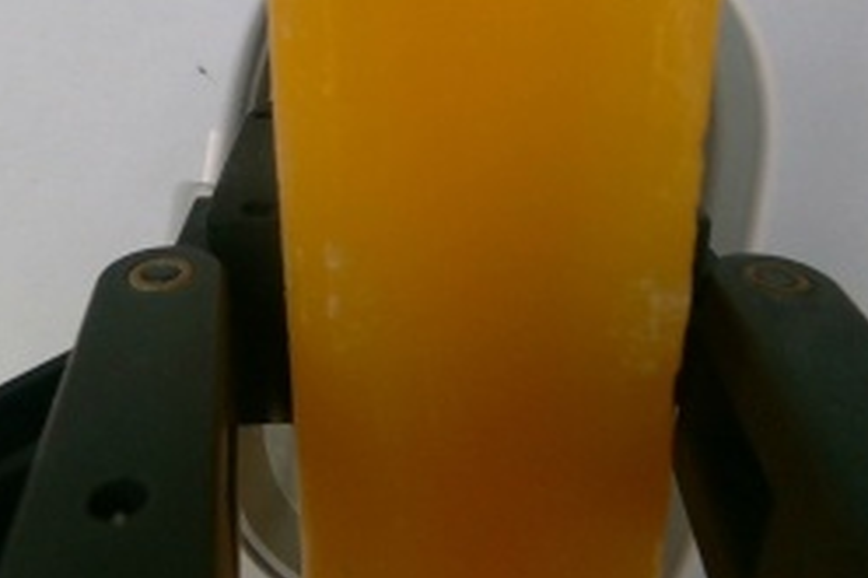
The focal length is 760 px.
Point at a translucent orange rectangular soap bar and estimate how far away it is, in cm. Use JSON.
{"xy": [495, 15], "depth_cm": 6.6}
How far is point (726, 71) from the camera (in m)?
0.164
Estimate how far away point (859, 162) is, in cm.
16.0
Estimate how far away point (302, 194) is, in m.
0.071
